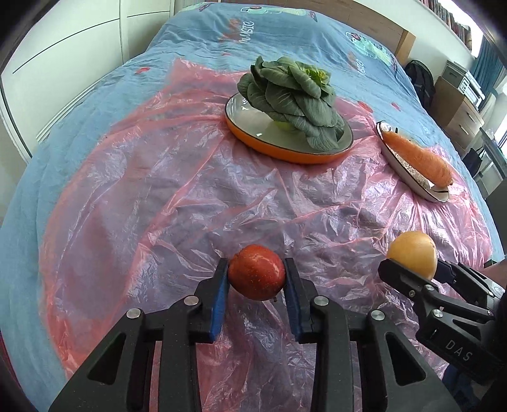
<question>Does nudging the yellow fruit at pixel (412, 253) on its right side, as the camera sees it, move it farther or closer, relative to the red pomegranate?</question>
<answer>Closer.</answer>
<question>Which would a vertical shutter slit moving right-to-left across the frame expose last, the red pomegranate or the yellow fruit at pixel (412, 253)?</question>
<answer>The red pomegranate.</answer>
